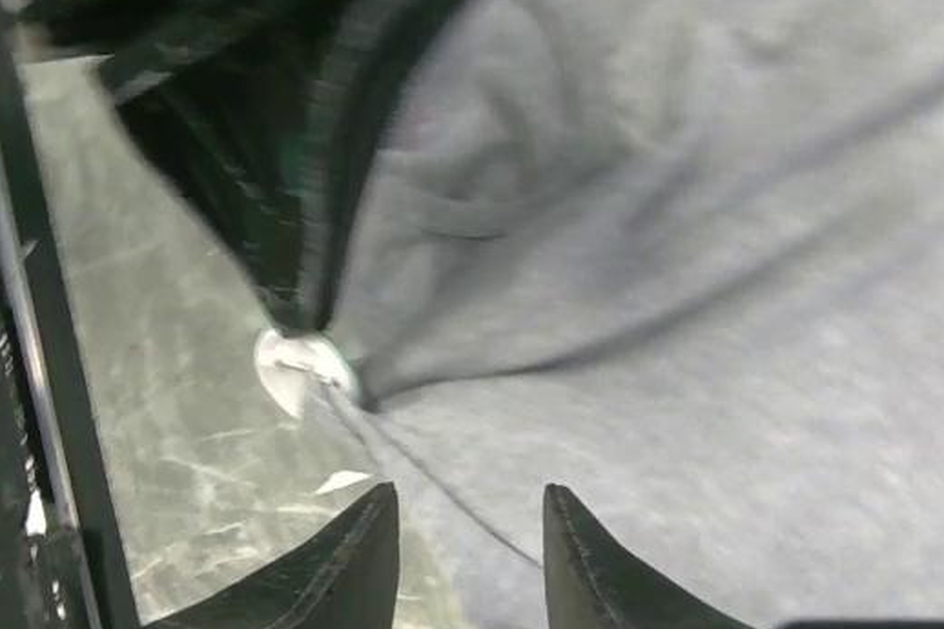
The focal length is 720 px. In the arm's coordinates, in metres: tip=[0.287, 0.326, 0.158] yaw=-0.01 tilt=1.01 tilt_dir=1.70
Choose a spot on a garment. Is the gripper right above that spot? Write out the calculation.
Garment: at (708, 250)
Where the gripper would land: (561, 500)
Offset right in the image ≈ 0.059 m
Offset up in the image ≈ 0.095 m
Image right, in the arm's axes = (cos(yaw), sin(yaw)) = (cos(-0.01), sin(-0.01)) = (1.000, -0.010)
Image up, in the arm's axes = (-sin(yaw), cos(yaw)) = (0.010, 1.000)
Move = offset right × image right + offset up × image up = 0.059 × (1.000, -0.010) + 0.095 × (0.010, 1.000) = (0.060, 0.094) m
Target = tip + move = (0.287, 0.326) + (0.060, 0.094) = (0.347, 0.420) m
Distance to move = √(0.060² + 0.094²) = 0.112 m
Lined up (within 0.02 m)? 0.112 ≥ 0.02, so no
